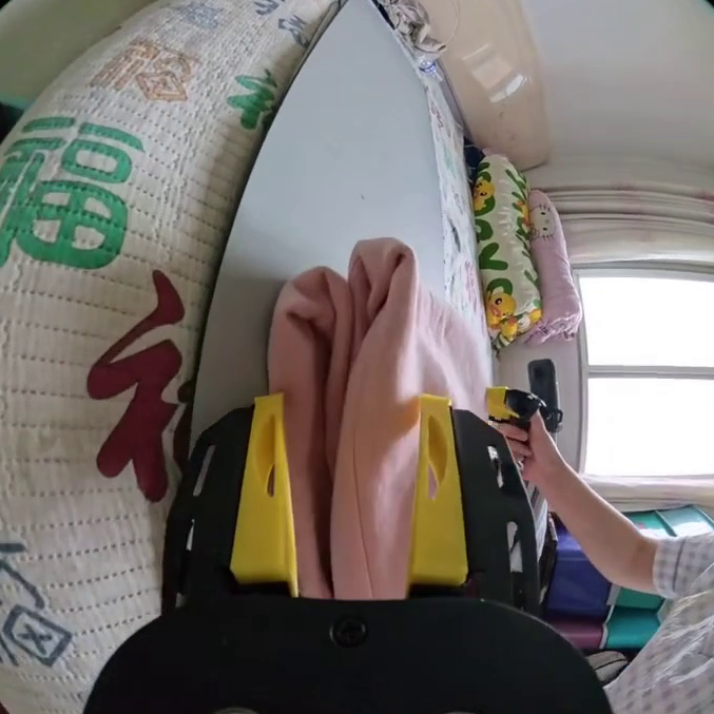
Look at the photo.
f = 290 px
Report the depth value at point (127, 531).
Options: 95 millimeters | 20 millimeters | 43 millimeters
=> 95 millimeters
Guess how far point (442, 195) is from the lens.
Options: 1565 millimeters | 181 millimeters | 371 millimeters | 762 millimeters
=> 762 millimeters
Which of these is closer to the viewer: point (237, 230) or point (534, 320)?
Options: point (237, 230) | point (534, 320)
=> point (237, 230)
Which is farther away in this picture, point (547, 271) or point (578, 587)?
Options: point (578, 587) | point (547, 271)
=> point (547, 271)
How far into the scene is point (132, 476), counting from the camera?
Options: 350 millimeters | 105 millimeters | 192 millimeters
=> 105 millimeters
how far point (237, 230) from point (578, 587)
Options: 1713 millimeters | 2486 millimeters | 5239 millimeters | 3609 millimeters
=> 1713 millimeters
